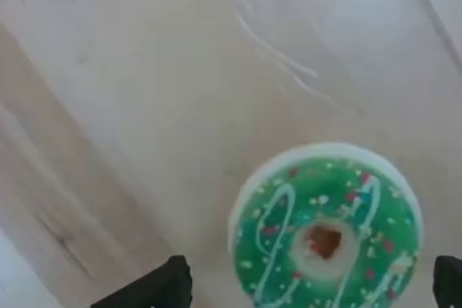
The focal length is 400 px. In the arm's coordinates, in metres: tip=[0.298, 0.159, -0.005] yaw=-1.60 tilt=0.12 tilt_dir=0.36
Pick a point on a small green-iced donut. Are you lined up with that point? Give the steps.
Small green-iced donut: pixel (325, 221)
Spot straight below the gripper: (314, 271)
Offset right in the image ≈ 0.002 m
Offset up in the image ≈ 0.016 m
Image right, in the arm's axes = (cos(yaw), sin(yaw)) = (cos(-1.60), sin(-1.60)) = (-0.029, -1.000)
Image up, in the arm's axes = (-sin(yaw), cos(yaw)) = (1.000, -0.029)
Move = offset right · image right + offset up · image up = 0.002 · (-0.029, -1.000) + 0.016 · (1.000, -0.029) = (0.016, -0.002) m
New position = tip + move = (0.298, 0.159) + (0.016, -0.002) = (0.314, 0.157) m
Length of the move = √(0.016² + (-0.002)²) = 0.016 m
Lined up (within 0.02 m)? 0.016 < 0.02, so yes
